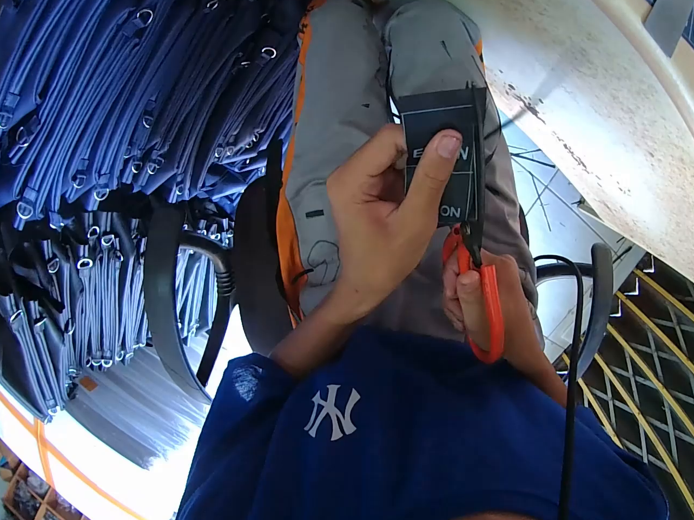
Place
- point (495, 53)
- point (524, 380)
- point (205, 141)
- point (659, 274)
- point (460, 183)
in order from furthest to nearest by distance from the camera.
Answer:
point (659, 274) → point (205, 141) → point (495, 53) → point (524, 380) → point (460, 183)

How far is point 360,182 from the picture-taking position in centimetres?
17.8

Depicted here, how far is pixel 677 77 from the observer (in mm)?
102

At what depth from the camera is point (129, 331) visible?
0.618m

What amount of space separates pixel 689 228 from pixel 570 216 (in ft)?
2.049

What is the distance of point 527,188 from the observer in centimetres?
84.1

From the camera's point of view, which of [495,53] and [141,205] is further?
[141,205]

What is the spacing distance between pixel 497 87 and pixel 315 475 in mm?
623

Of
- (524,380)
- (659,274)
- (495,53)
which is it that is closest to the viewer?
(524,380)

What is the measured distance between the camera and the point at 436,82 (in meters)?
0.320

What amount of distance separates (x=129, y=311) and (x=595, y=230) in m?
1.296

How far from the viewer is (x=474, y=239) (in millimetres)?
207

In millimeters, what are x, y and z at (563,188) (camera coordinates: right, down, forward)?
(639, -212, 819)

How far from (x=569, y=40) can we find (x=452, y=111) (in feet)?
0.612

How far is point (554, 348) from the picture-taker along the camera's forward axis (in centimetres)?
103.0

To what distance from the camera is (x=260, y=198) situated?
1.607ft

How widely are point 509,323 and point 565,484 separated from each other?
13.8cm

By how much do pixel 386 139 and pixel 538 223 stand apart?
88.8cm

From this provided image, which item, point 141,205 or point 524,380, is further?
point 141,205

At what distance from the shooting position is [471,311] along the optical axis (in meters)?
0.224

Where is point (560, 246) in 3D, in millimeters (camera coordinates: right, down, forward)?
(665, -38, 890)

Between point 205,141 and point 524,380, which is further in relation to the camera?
point 205,141

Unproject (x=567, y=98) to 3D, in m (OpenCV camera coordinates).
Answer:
(0.285, -0.214, 0.328)
